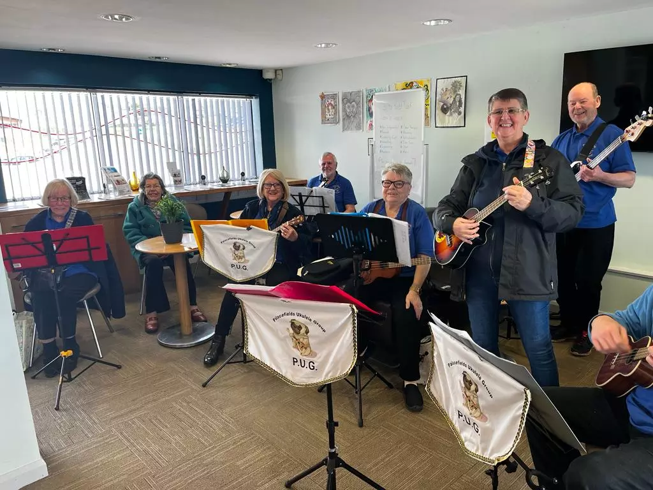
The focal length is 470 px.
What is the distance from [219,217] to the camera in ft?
19.1

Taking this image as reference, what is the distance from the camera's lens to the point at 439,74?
178 inches

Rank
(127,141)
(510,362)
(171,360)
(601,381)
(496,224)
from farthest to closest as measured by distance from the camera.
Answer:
(127,141) > (171,360) > (496,224) > (601,381) > (510,362)

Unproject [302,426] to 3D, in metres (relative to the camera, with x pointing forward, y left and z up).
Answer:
(2.41, 0.12, -0.92)

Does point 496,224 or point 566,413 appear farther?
point 496,224

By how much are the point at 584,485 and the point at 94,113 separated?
17.1 feet

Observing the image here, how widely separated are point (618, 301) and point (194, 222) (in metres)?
3.19

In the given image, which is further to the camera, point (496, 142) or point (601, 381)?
point (496, 142)

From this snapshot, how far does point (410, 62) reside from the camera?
4738 mm

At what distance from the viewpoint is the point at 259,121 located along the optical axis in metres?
6.30

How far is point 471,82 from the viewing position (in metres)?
4.30

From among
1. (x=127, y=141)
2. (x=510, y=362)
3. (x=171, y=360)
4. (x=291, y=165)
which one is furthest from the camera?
(x=291, y=165)

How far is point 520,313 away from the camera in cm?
196

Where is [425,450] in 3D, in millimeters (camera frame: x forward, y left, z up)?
(2193, -455, -951)

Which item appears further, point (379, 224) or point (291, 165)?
point (291, 165)

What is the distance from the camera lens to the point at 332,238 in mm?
2520

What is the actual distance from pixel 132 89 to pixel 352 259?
3.82 metres

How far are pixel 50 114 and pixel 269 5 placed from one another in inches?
117

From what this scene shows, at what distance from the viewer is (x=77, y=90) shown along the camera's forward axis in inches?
188

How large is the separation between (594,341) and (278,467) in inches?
55.2

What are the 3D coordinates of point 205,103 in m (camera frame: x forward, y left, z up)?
(5.79, 1.47, 1.72)

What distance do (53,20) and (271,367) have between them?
2.92 meters

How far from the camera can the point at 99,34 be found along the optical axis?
3.72 meters
